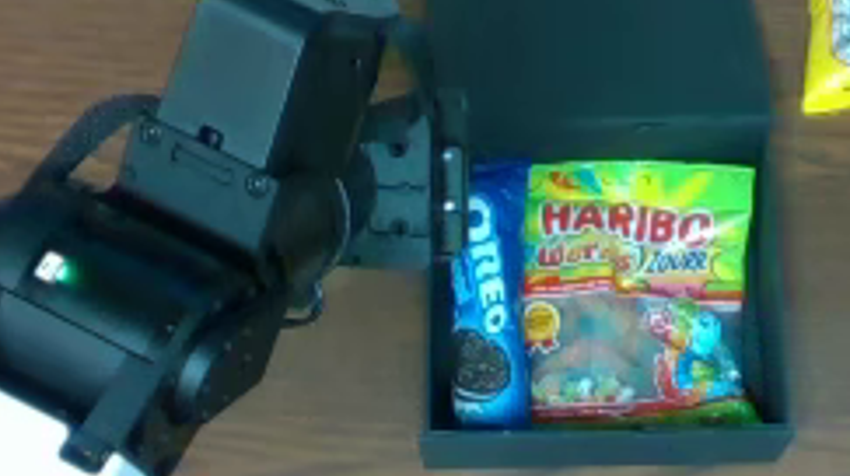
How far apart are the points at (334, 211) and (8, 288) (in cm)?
13.9
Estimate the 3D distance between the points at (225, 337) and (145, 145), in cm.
7.4
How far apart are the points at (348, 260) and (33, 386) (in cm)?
20.0
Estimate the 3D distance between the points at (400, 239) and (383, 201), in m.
0.016
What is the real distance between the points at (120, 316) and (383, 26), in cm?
12.2
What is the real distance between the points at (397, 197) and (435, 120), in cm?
3.4
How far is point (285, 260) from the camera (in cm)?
50.8
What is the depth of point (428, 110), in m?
0.591
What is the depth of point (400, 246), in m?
0.611
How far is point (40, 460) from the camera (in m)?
0.425
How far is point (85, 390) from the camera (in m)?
0.430
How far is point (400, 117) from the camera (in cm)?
59.4
